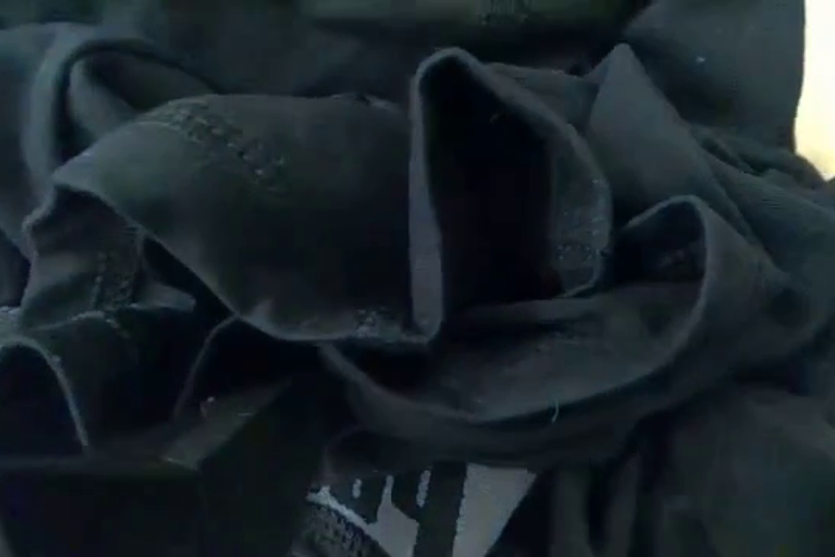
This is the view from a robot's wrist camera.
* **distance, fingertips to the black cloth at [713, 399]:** 4.4 cm
